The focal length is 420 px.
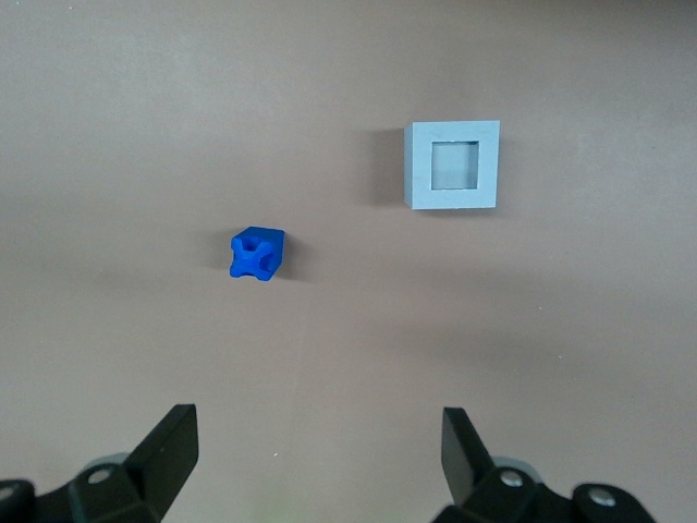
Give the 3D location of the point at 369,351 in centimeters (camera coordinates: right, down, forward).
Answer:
(2.2, 12.2, 57.6)

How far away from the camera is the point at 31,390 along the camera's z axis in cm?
58.6

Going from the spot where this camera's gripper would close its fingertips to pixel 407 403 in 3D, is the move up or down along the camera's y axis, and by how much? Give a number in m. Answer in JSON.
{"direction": "down", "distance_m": 0.147}

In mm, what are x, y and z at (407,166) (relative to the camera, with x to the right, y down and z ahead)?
(63, -111, 484)

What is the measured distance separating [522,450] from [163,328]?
1.774ft

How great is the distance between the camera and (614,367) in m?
0.58

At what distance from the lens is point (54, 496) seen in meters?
0.09

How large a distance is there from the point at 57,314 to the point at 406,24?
22.84 inches

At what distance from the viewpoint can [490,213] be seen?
1.748 ft

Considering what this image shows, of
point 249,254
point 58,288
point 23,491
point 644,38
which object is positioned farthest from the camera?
point 58,288

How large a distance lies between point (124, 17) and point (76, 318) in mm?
383

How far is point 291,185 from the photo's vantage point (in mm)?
523

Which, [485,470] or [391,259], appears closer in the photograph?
[485,470]

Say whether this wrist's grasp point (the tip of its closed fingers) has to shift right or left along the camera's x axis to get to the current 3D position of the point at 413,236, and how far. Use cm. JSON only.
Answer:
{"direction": "right", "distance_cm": 8.6}

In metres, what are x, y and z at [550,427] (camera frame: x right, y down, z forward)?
(0.286, 0.240, 0.605)

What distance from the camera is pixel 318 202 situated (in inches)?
20.78

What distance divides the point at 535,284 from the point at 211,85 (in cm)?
47.8

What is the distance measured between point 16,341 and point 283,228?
15.84 inches

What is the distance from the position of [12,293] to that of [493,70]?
2.222 feet

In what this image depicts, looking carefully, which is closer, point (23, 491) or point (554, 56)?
point (23, 491)

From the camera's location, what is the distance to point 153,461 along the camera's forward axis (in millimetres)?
108

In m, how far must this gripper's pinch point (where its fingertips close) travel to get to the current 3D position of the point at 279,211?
0.40

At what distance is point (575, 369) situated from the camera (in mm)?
584

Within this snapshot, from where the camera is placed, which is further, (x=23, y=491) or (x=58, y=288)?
(x=58, y=288)

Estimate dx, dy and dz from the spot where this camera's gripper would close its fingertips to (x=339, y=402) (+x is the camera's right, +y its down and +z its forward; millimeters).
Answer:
(-10, 145, 438)

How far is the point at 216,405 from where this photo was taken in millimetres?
593

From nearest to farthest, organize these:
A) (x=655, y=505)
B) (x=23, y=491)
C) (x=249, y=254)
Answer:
(x=23, y=491) < (x=249, y=254) < (x=655, y=505)
